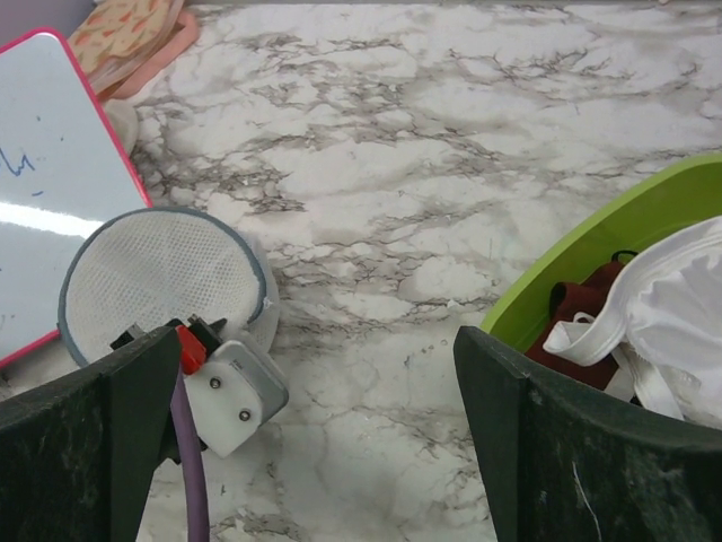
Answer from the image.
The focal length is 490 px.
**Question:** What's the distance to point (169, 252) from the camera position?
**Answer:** approx. 37.3 cm

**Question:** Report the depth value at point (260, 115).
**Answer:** approx. 61.0 cm

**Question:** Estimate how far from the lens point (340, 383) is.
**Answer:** approx. 43.5 cm

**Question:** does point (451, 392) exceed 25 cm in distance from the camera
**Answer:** yes

